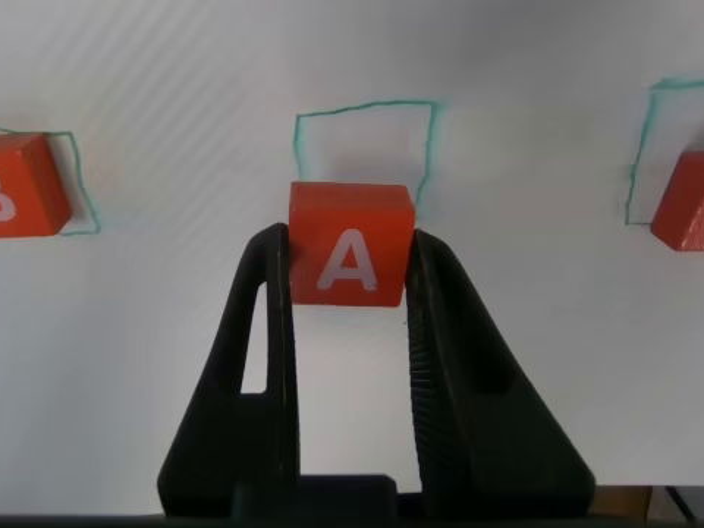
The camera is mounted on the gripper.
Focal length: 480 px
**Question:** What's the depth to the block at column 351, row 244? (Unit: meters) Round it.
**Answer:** It's 0.12 m away.

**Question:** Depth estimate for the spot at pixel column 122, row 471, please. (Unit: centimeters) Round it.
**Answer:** Looks like 23 cm.

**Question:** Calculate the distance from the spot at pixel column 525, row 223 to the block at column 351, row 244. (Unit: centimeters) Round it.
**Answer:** 8 cm

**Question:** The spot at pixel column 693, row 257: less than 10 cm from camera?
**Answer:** No

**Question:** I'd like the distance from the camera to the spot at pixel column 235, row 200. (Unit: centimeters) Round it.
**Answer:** 16 cm or so.

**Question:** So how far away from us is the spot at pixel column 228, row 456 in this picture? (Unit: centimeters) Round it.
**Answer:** I'd say 7 cm.

